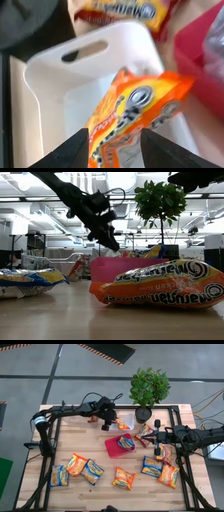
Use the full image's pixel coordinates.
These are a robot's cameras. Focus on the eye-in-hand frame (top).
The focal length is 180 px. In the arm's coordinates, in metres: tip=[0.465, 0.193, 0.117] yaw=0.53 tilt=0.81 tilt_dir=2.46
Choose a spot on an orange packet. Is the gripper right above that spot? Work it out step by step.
Orange packet: at (128, 122)
Spot straight below the gripper: (127, 145)
Offset right in the image ≈ 0.005 m
Offset up in the image ≈ 0.013 m
Image right, in the arm's axes = (cos(yaw), sin(yaw)) = (cos(0.53), sin(0.53)) = (0.863, 0.506)
Image up, in the arm's axes = (-sin(yaw), cos(yaw)) = (-0.506, 0.863)
Move = offset right · image right + offset up · image up = 0.005 · (0.863, 0.506) + 0.013 · (-0.506, 0.863) = (-0.002, 0.014) m
Target = tip + move = (0.465, 0.193) + (-0.002, 0.014) = (0.463, 0.207) m
Length of the move = √((-0.002)² + 0.014²) = 0.014 m
Lined up (within 0.02 m)? 0.014 < 0.02, so yes
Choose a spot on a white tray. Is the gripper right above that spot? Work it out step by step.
White tray: at (54, 85)
Spot straight below the gripper: (127, 145)
Offset right in the image ≈ -0.090 m
Offset up in the image ≈ 0.083 m
Image right, in the arm's axes = (cos(yaw), sin(yaw)) = (cos(0.53), sin(0.53)) = (0.863, 0.506)
Image up, in the arm's axes = (-sin(yaw), cos(yaw)) = (-0.506, 0.863)
Move = offset right · image right + offset up · image up = -0.090 · (0.863, 0.506) + 0.083 · (-0.506, 0.863) = (-0.120, 0.026) m
Target = tip + move = (0.465, 0.193) + (-0.120, 0.026) = (0.345, 0.219) m
Length of the move = √((-0.120)² + 0.026²) = 0.123 m
Lined up (within 0.02 m)? 0.123 ≥ 0.02, so no
